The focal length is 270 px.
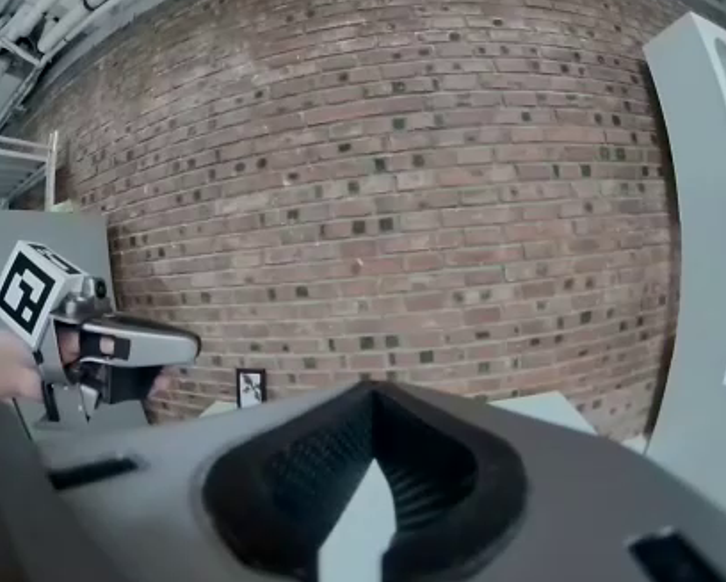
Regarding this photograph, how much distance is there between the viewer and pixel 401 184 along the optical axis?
710 millimetres

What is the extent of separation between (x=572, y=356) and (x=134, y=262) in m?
1.624

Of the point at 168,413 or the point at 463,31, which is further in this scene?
the point at 168,413

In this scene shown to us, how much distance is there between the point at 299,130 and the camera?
71.4 centimetres

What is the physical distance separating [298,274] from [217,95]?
2.241 ft

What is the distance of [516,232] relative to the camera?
69.1cm

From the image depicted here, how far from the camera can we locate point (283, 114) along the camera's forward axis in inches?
27.92

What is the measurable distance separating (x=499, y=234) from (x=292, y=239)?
1.995 ft

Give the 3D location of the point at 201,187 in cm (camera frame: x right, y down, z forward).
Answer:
(-54.5, -32.9, 79.4)

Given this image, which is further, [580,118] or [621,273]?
[621,273]

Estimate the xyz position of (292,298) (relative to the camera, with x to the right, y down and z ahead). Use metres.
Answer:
(-0.216, 0.024, 0.825)

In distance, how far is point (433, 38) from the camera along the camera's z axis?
1.949ft

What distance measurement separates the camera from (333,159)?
720mm

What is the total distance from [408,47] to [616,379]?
1.350 m

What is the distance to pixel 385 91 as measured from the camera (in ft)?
2.151

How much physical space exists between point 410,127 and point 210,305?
85.9 centimetres

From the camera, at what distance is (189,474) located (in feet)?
0.170

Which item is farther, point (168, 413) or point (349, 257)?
point (168, 413)

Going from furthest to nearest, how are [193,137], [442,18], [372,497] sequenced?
[193,137] > [442,18] > [372,497]

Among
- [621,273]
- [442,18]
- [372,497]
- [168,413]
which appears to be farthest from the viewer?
[168,413]

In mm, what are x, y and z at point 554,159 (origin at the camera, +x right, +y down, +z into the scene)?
(571, -382, 627)

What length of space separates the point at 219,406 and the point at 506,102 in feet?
4.636

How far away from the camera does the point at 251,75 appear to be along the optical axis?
69.2 centimetres
